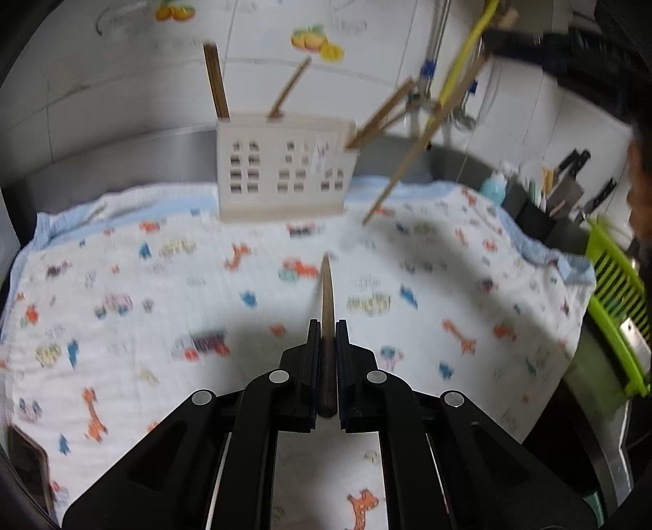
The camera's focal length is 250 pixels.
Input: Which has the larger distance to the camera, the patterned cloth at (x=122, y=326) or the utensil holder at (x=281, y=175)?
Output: I'd go with the utensil holder.
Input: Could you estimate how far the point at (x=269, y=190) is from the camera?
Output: Its depth is about 31.2 centimeters.
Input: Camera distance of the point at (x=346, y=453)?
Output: The depth is 14.8 centimeters.
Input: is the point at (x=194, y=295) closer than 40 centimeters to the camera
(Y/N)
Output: Y.
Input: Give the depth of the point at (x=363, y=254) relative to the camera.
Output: That's 32.6 centimeters.
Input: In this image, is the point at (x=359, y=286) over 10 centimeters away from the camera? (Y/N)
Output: Y.
